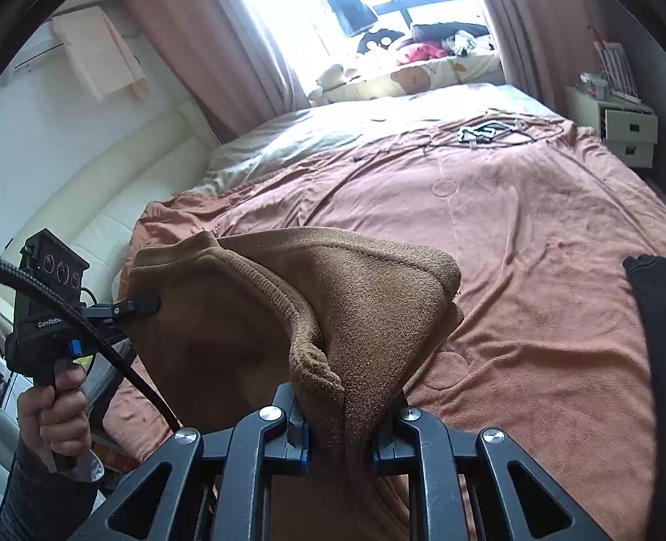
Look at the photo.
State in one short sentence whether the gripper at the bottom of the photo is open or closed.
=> The gripper is partly open, with a gap between its jaws.
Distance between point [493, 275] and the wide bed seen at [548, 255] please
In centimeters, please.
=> 9.4 cm
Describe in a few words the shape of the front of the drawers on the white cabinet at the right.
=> Flat rectangles
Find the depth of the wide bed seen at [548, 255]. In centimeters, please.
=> 31.8 cm
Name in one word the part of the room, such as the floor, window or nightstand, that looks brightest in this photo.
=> Window
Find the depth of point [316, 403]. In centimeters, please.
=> 8.3 cm
